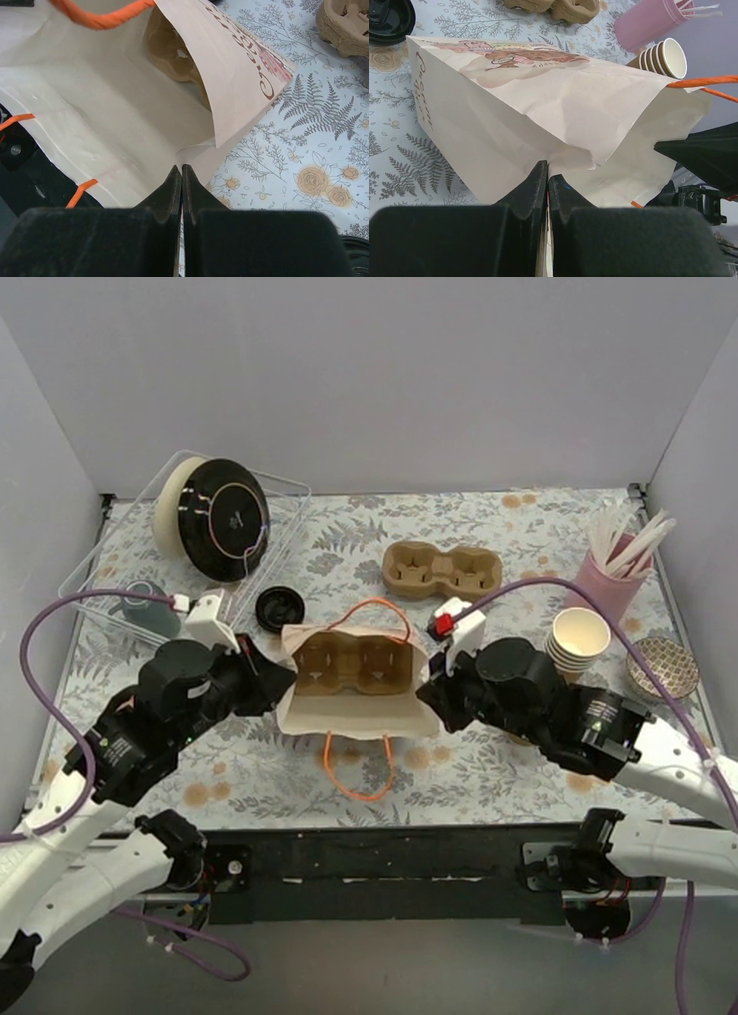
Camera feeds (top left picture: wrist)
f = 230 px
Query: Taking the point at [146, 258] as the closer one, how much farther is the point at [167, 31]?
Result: about 26.3cm
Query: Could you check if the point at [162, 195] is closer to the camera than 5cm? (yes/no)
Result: no
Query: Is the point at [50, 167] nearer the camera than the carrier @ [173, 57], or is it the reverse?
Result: the carrier @ [173, 57]
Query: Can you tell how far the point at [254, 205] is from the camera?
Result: about 33.8cm
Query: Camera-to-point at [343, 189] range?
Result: about 32.7cm
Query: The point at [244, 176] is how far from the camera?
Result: about 34.8cm
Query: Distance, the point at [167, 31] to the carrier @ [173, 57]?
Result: about 3.4cm
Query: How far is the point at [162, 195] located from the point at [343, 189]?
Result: about 34.0cm
